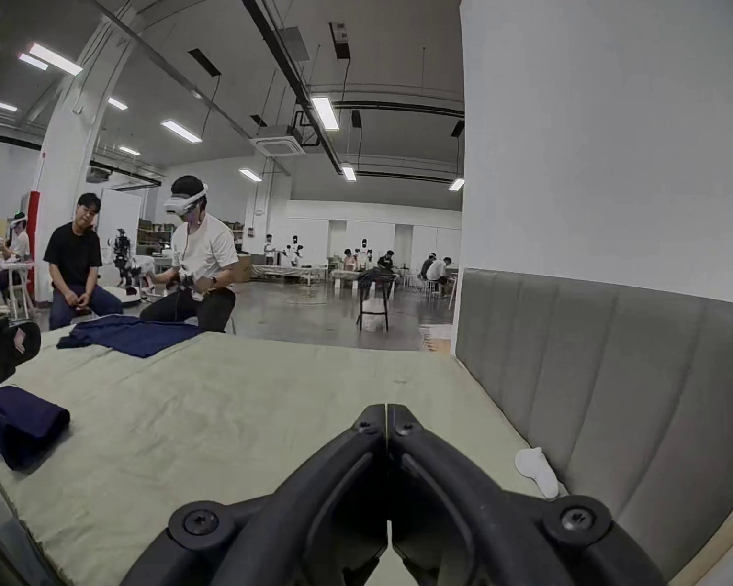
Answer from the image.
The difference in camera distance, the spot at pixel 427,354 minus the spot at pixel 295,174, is -6.52 m.
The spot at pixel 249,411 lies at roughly 0.60 m from the camera.
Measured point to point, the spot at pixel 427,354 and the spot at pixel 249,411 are 0.77 m apart.
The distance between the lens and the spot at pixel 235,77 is 4.69 m.
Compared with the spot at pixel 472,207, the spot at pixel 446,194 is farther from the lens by 6.46 m.
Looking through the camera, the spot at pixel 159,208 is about 7.97 m away.
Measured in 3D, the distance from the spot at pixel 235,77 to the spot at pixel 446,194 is 6.79 m.
